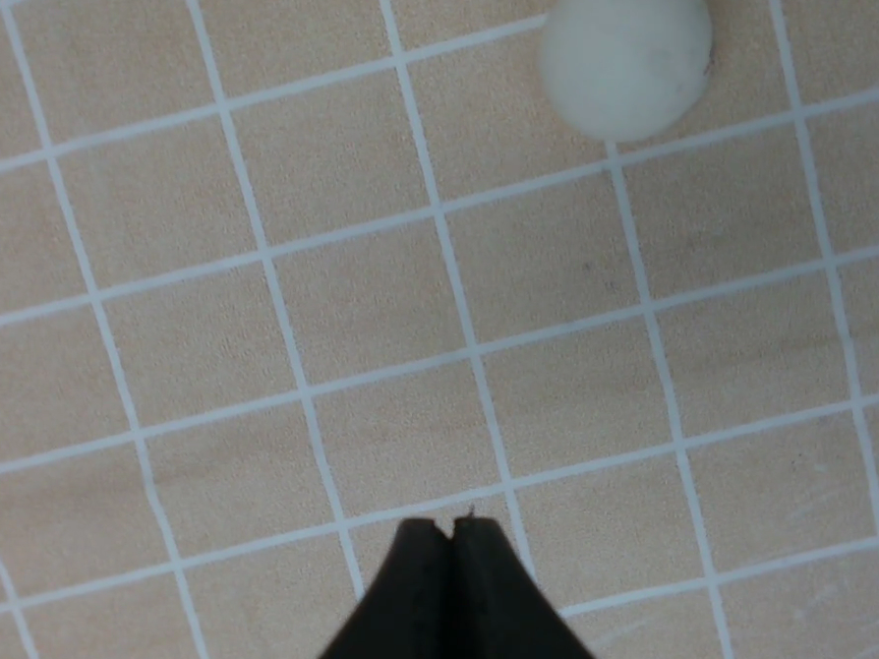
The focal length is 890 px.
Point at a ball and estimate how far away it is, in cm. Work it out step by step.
Location: (624, 47)
Endpoints: (539, 70), (709, 70)
Apparent span = 709 − 539 = 170 px
Real span ≈ 3.7 cm
Distance from the camera = focal length × real span / apparent span = 890 × 3.7 / 170 = 19.4 cm
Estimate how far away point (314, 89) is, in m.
0.23
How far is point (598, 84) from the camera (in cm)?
19.6
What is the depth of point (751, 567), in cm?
24.4
